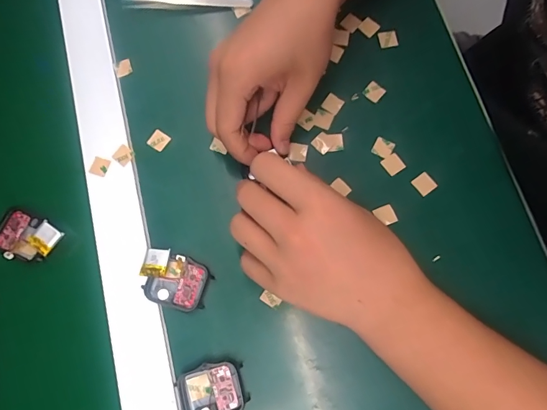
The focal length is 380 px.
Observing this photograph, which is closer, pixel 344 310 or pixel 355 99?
pixel 344 310

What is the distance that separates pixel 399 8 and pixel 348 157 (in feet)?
0.51

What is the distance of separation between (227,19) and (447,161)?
236 mm

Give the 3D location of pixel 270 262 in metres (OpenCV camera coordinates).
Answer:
(-0.002, 0.036, 0.242)

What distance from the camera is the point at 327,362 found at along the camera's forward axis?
0.28 metres

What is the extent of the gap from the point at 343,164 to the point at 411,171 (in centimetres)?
5.6

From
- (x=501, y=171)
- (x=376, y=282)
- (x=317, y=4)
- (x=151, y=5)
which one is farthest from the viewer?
(x=151, y=5)

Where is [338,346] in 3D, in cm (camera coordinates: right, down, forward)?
(4.8, 10.5, 28.4)

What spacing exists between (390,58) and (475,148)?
0.355 ft

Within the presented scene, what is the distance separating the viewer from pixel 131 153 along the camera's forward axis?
321 mm

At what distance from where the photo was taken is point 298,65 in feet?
0.87

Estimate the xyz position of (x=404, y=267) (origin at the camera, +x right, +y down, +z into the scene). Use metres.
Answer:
(0.082, 0.039, 0.240)

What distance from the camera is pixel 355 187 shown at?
31.3 cm

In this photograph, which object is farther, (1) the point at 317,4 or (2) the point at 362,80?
(2) the point at 362,80

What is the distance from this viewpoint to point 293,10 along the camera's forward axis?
25.6 cm

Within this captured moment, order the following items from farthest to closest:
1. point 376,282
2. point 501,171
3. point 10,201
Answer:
point 10,201, point 501,171, point 376,282

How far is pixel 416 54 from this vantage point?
340 millimetres

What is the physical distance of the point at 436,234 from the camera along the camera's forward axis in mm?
303

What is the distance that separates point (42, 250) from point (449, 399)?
0.995 feet

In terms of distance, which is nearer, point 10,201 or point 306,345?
point 306,345

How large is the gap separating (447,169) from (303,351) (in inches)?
7.34

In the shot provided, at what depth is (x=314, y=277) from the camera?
23.4 centimetres

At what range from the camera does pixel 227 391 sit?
0.27 metres
